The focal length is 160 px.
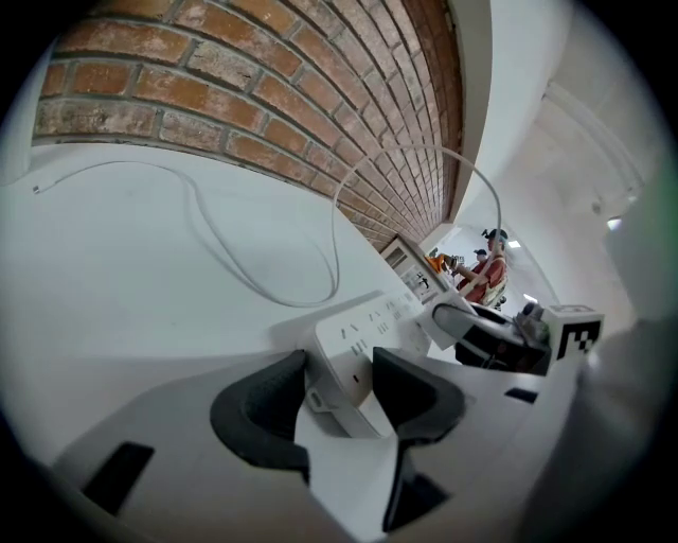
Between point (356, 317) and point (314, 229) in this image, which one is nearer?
point (356, 317)

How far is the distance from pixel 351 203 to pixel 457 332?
58.3 cm

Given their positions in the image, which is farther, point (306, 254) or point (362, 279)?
point (362, 279)

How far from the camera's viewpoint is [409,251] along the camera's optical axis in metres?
1.289

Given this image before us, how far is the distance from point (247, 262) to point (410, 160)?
0.768m

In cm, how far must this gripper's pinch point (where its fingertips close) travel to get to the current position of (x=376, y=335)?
2.1

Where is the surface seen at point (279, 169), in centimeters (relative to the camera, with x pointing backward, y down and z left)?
(-32.6, -24.5, 14.5)

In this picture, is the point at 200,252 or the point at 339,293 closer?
the point at 200,252

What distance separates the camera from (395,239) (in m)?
1.340

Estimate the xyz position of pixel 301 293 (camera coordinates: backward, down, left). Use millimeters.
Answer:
(-154, 20, 38)

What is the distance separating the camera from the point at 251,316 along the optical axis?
0.345ft

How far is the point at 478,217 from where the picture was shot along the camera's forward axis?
2.308 metres

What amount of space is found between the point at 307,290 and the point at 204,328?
9.9 cm

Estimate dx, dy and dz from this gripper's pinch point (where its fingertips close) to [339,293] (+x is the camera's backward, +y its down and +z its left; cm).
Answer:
(-8.5, -2.9, 0.9)

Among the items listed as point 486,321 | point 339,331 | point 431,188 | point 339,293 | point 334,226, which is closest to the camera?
point 339,331

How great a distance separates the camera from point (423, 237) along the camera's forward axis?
2280mm

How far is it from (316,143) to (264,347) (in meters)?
0.429

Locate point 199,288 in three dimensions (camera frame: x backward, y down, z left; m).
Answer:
(-0.090, 0.011, 0.098)

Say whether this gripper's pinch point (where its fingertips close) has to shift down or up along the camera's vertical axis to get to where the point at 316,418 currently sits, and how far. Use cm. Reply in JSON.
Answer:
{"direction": "down", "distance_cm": 4.3}

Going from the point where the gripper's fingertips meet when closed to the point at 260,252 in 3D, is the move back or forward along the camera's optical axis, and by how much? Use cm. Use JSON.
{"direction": "forward", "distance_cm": 4.3}

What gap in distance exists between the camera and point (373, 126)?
0.359 metres

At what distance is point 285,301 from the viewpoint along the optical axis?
135 millimetres

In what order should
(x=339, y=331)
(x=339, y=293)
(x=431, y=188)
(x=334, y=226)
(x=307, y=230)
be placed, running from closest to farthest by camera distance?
(x=339, y=331) < (x=339, y=293) < (x=307, y=230) < (x=334, y=226) < (x=431, y=188)

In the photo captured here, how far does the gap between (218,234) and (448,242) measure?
143.86 inches

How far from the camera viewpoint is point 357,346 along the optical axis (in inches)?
3.98

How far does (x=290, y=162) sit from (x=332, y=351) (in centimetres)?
40.9

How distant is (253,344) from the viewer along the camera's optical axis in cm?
9.3
